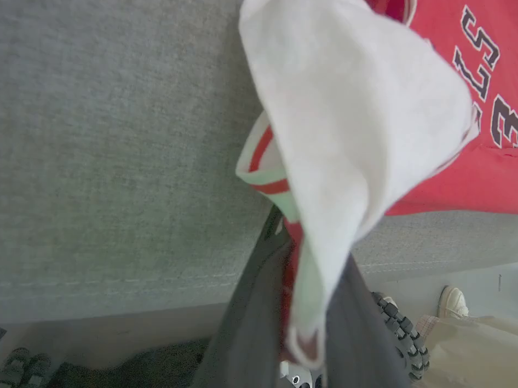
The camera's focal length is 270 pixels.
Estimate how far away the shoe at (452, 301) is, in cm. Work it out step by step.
True size ≈ 8.4 cm
Edges: (439, 301), (465, 302)
Size in pixels = sqrt((465 - 439)^2 + (302 - 301)^2) = 26 px
Distance from the camera = focal length * true size / size in pixels = 270 * 8.4 / 26 = 87.2 cm
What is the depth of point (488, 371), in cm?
49.4
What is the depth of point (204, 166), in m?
0.10
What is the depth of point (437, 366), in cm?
55.0
